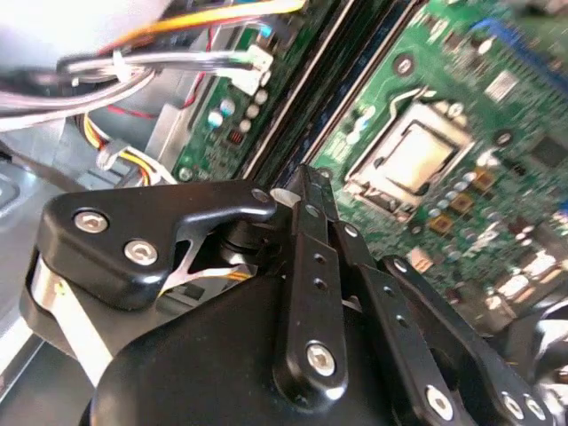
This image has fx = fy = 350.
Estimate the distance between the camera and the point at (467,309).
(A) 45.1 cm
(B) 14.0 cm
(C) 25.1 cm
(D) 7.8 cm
C
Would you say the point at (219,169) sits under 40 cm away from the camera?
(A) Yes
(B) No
A
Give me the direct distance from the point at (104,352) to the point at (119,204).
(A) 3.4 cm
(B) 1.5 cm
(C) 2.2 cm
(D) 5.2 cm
A
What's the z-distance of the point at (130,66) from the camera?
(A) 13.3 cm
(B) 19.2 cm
A
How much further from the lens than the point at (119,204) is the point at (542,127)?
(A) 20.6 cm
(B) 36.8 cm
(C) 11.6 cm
C
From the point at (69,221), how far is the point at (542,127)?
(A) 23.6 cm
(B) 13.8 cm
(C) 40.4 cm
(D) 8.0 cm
A
